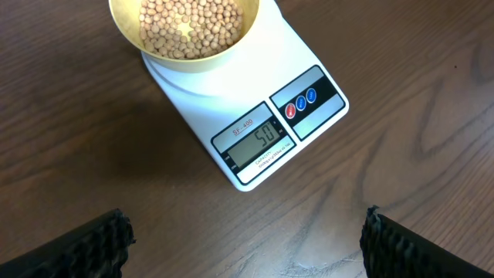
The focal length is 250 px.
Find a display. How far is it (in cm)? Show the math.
Location: (265, 136)
Edge pixels: (233, 160), (274, 129)
Apparent size = √((274 - 233)² + (160 - 129)²) = 51 px
Physical size ≈ 5.1 cm
Depth = focal length · physical size / apparent size = 250 · 5.1 / 51 = 25.0 cm
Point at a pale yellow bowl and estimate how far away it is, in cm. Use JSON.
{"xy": [129, 12], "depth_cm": 20.3}
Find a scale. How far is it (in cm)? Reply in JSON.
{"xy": [258, 105], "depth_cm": 24.7}
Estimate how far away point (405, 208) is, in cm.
26.8
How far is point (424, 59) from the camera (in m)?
0.314
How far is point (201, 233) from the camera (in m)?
0.237
